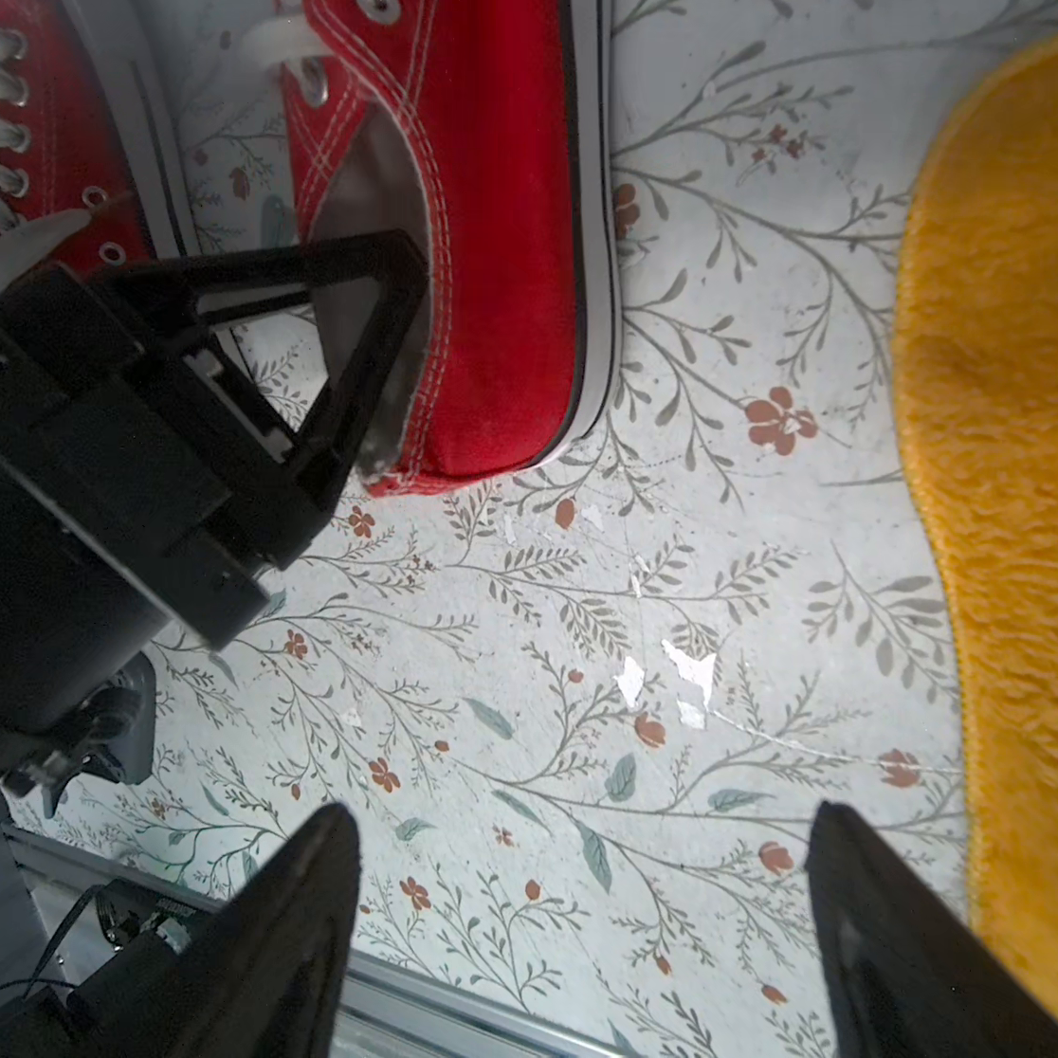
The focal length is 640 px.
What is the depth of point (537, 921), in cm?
28.6
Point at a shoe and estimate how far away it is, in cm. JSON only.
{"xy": [432, 36], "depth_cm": 14.3}
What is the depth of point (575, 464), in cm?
21.9
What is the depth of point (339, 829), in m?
0.089
